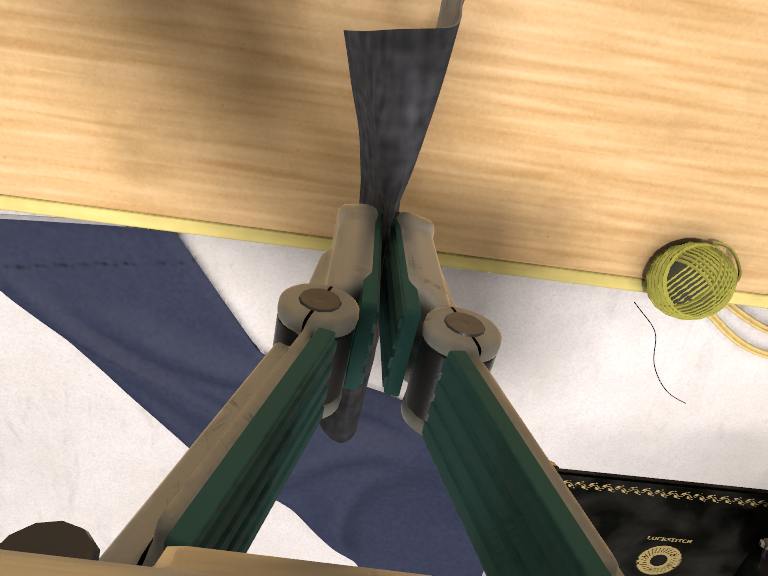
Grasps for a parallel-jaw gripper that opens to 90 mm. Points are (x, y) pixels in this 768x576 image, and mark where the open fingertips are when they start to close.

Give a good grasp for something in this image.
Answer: [[634, 311], [742, 226]]

